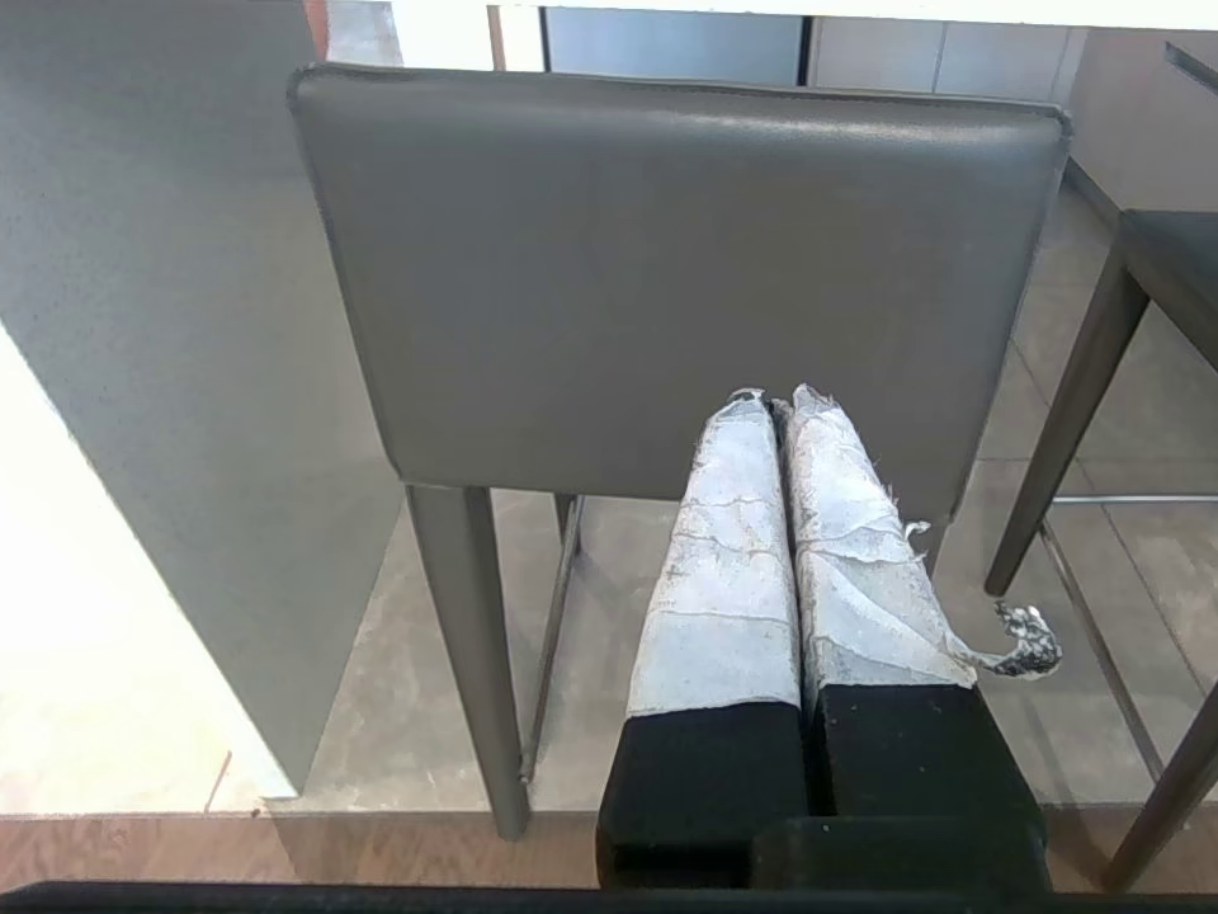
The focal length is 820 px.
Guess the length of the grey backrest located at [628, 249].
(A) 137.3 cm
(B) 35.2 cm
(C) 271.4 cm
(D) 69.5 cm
B
